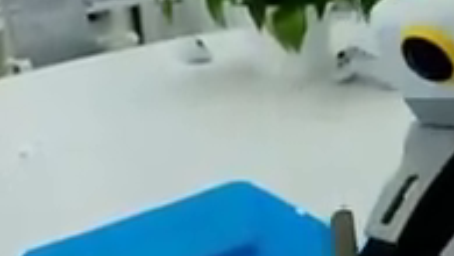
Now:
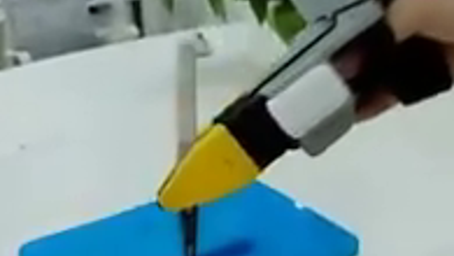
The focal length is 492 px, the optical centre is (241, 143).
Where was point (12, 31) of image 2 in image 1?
[12, 39]
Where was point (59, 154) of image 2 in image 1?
[60, 162]
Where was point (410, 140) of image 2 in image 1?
hidden
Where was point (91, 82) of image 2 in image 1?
[92, 90]
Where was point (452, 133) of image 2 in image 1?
hidden
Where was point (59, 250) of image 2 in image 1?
out of view
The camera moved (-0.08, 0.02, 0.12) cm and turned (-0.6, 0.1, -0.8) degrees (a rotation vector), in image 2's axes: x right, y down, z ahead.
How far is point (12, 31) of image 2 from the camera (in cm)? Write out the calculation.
In image 1: (12, 39)
Lens distortion: too large to triangulate
Estimated depth ≈ 201.0 cm
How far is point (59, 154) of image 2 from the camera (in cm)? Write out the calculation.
In image 1: (60, 162)
Lens distortion: too large to triangulate
Estimated depth ≈ 55.0 cm
